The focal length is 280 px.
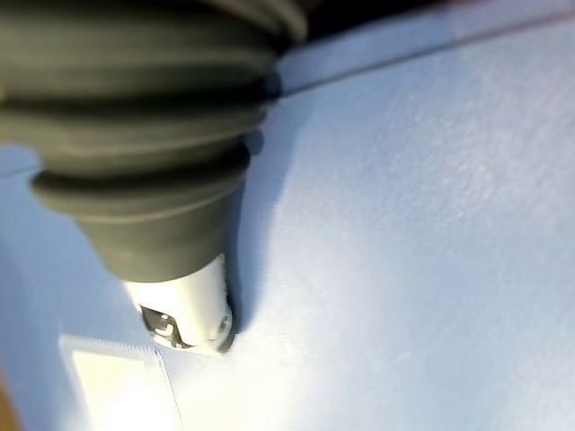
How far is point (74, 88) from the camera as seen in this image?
109mm

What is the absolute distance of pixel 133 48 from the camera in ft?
0.333

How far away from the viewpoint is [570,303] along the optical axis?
116 millimetres
